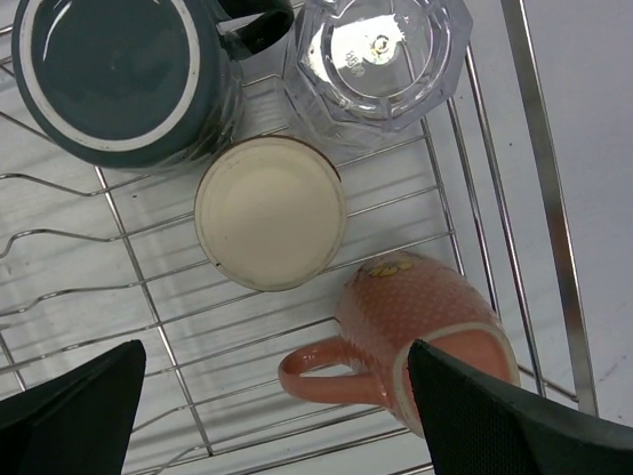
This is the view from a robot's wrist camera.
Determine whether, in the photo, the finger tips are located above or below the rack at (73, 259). below
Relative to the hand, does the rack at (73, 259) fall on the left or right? left
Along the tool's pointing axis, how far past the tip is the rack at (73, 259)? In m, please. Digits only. 0.127
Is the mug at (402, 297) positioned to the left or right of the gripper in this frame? right
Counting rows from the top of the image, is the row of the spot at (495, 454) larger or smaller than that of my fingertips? larger
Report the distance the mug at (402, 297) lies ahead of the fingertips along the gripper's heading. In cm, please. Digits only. 4.6
